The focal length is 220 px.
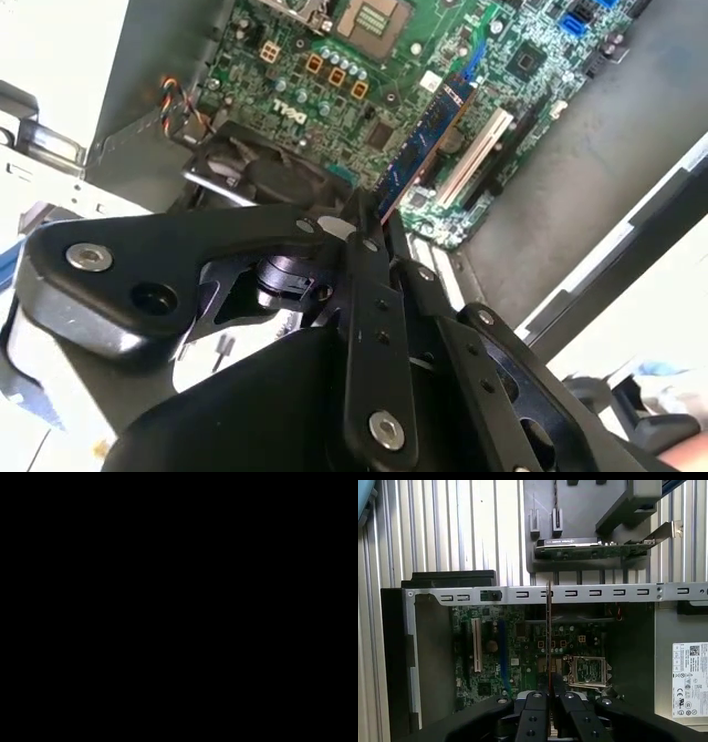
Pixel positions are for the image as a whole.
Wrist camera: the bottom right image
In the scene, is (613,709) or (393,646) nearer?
(613,709)

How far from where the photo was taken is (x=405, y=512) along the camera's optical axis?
354 mm

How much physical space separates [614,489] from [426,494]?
30.9 centimetres

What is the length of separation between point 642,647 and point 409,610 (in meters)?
0.25

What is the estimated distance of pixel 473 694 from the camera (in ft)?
1.19

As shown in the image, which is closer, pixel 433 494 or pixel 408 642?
pixel 408 642

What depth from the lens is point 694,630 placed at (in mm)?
215

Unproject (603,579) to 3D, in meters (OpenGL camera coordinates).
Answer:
(0.119, 0.057, -0.366)

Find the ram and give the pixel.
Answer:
[548, 628]

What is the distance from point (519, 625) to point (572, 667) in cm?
11.1

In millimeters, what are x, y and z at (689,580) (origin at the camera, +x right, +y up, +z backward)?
(269, 57, -369)

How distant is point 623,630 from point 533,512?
0.23 m

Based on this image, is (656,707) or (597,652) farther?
(597,652)

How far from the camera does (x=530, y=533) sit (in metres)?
0.35

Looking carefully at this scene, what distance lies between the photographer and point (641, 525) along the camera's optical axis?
1.160ft

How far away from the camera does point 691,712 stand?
22.1cm

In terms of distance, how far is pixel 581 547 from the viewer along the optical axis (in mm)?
283

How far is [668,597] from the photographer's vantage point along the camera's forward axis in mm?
198
